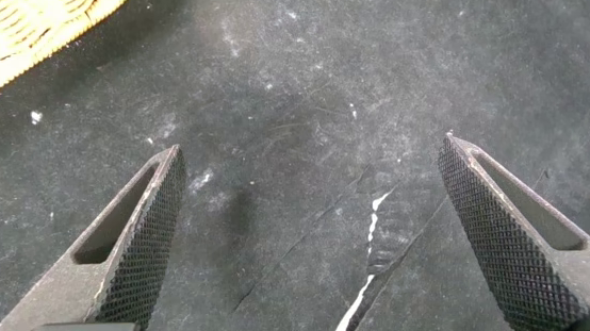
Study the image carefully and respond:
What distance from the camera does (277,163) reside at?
0.200m

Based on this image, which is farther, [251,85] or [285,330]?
[251,85]

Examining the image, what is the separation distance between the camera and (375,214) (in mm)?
210

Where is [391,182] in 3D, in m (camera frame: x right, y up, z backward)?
(0.060, -0.011, -0.218)

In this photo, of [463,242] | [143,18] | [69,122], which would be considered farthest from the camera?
[463,242]

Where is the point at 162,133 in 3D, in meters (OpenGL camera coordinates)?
(-0.072, 0.017, -0.185)

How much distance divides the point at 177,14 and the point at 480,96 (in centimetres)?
21.7

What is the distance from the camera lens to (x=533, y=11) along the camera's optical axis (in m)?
0.293

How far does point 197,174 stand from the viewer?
185mm

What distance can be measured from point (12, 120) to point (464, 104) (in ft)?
0.909

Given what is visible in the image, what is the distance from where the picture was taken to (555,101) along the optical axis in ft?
0.906

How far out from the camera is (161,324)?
0.164 m

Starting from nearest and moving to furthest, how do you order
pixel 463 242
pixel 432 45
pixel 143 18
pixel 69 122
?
pixel 69 122 → pixel 143 18 → pixel 463 242 → pixel 432 45

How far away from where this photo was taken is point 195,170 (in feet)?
0.609

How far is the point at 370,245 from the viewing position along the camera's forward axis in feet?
0.670

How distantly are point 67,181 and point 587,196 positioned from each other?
0.347 metres

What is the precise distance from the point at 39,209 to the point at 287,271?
127mm

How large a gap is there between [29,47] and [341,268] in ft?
0.654

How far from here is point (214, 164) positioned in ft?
0.621

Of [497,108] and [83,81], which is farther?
[497,108]

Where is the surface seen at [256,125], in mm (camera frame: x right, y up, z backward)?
(-23, 24, -201)

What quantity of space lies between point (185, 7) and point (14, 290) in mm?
173

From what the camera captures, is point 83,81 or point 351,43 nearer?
point 83,81
